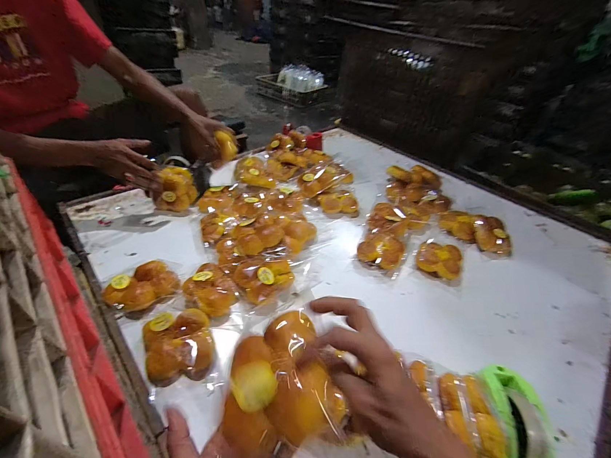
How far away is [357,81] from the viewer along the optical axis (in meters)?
1.341

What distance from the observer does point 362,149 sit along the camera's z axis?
1.251 metres

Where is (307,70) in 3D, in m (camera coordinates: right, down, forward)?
(0.019, -1.466, 2.493)

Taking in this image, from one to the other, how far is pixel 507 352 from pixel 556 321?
15.5 centimetres

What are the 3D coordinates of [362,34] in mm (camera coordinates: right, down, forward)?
(255, -880, 1217)

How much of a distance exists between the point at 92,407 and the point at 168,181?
692 mm

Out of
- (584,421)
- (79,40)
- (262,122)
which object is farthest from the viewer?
(262,122)

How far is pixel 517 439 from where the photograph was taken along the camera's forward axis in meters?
0.354

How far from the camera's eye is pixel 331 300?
280 millimetres

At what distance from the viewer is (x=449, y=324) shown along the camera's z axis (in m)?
0.598

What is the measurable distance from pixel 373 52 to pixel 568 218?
40.04 inches

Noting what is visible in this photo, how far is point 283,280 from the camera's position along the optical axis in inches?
22.77

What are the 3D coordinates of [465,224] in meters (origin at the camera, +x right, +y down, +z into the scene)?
(0.467, -0.014, 0.787)

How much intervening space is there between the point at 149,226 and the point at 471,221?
92.2 cm

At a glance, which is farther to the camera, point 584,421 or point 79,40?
point 79,40

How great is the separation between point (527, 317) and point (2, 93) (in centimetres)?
137.2

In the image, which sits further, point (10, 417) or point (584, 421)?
point (584, 421)

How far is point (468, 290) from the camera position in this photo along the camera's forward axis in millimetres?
653

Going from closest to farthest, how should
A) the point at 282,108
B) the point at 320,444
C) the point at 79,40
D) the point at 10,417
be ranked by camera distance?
the point at 10,417 < the point at 320,444 < the point at 79,40 < the point at 282,108

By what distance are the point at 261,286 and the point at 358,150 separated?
0.878 metres

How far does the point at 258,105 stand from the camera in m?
2.477

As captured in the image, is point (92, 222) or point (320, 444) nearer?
point (320, 444)

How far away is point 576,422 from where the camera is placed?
1.514 ft
